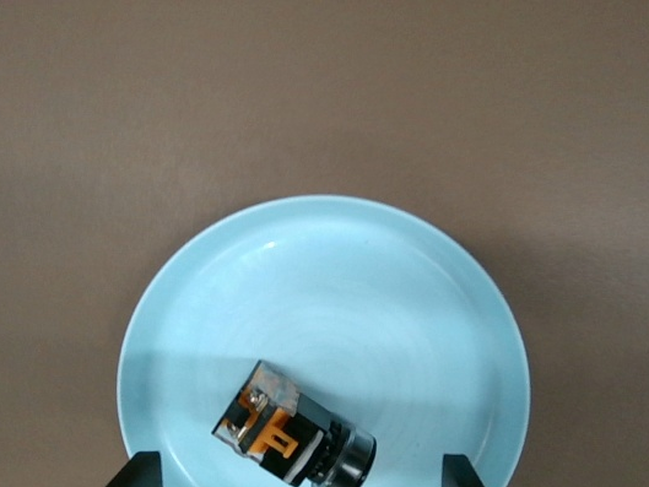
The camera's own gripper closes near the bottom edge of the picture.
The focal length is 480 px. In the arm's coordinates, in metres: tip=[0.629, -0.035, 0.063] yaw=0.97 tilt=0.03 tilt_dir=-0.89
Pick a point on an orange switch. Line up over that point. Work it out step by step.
Orange switch: at (292, 432)
Where the gripper would land: (307, 438)
Gap right in the picture ≈ -0.006 m
Gap up in the picture ≈ 0.002 m
Picture right, in the arm's axes = (cos(yaw), sin(yaw)) = (cos(0.97), sin(0.97)) = (0.565, 0.825)
Picture up, in the arm's axes = (-sin(yaw), cos(yaw)) = (-0.825, 0.565)
Move = gap right × picture right + gap up × picture up = -0.006 × (0.565, 0.825) + 0.002 × (-0.825, 0.565) = (-0.005, -0.004) m
Goal = tip + move = (0.629, -0.035) + (-0.005, -0.004) = (0.624, -0.039) m
Length of the move = √((-0.005)² + (-0.004)²) = 0.006 m
Lined up before moving (within 0.02 m)? 0.006 < 0.02, so yes
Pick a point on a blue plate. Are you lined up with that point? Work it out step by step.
Blue plate: at (322, 307)
Where the gripper would land: (307, 438)
Gap right in the picture ≈ 0.006 m
Gap up in the picture ≈ 0.051 m
Picture right, in the arm's axes = (cos(yaw), sin(yaw)) = (cos(0.97), sin(0.97)) = (0.565, 0.825)
Picture up, in the arm's axes = (-sin(yaw), cos(yaw)) = (-0.825, 0.565)
Move = gap right × picture right + gap up × picture up = 0.006 × (0.565, 0.825) + 0.051 × (-0.825, 0.565) = (-0.039, 0.034) m
Goal = tip + move = (0.629, -0.035) + (-0.039, 0.034) = (0.590, -0.001) m
Length of the move = √((-0.039)² + 0.034²) = 0.052 m
Lined up (within 0.02 m)? 0.052 ≥ 0.02, so no
